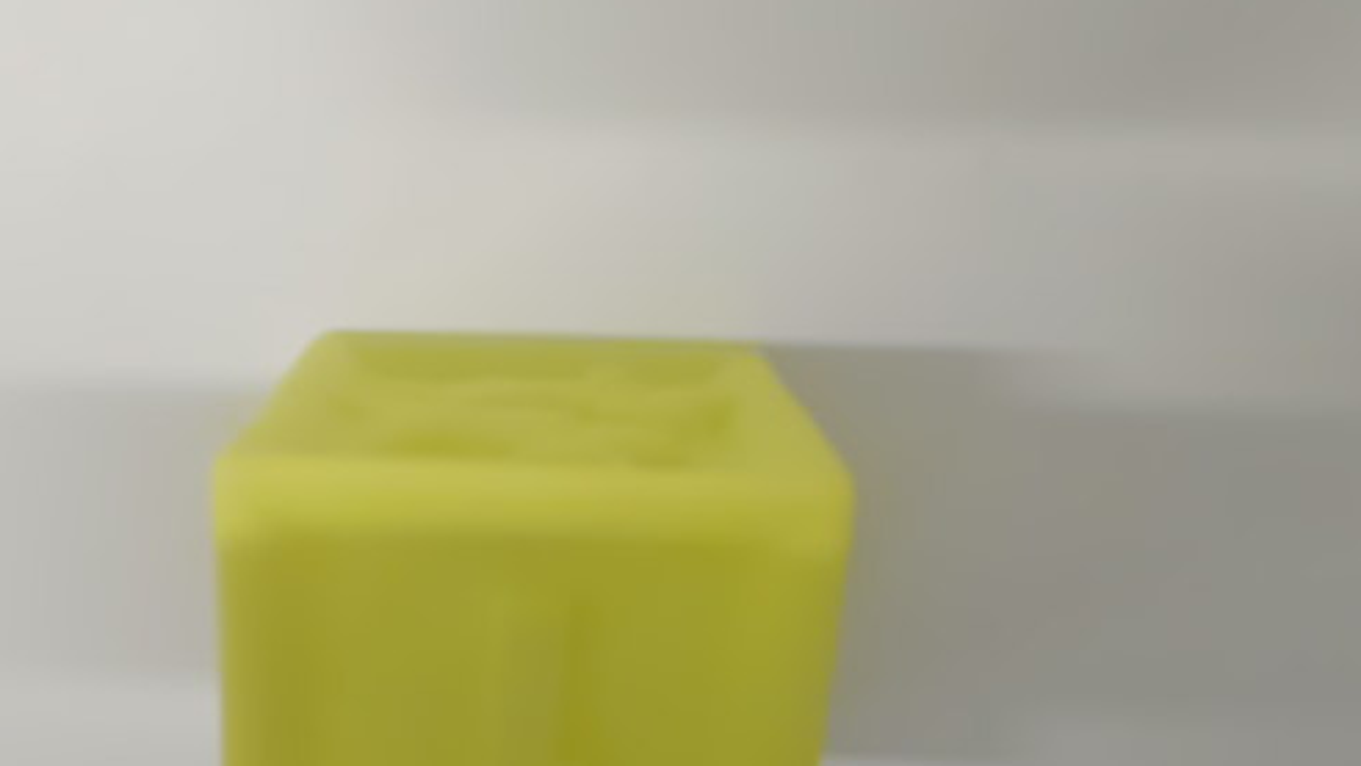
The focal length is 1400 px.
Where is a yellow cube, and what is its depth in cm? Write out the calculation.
Location: (532, 573)
Endpoints: (225, 669), (825, 687)
Apparent size = sqrt((825 - 225)**2 + (687 - 669)**2) = 600 px
Real size ~ 5.2 cm
Depth = focal length * real size / apparent size = 1400 * 5.2 / 600 = 12.1 cm
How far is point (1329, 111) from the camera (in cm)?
15.4
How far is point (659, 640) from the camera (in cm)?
11.9
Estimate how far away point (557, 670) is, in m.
0.12
